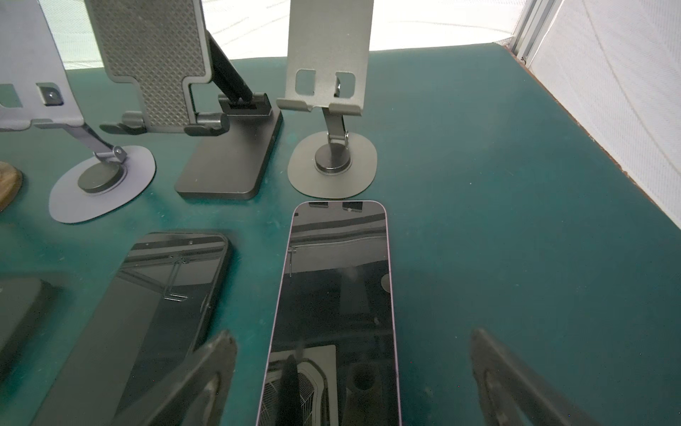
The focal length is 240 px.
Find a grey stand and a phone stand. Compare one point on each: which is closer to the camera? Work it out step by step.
Grey stand: pixel (334, 158), depth ≈ 22.9 cm
Phone stand: pixel (159, 49), depth ≈ 14.7 cm
Comparison: 14.7 < 22.9
Closer to the camera: phone stand
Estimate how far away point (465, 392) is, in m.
0.13
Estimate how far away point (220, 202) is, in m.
0.21
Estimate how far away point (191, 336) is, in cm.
14.7
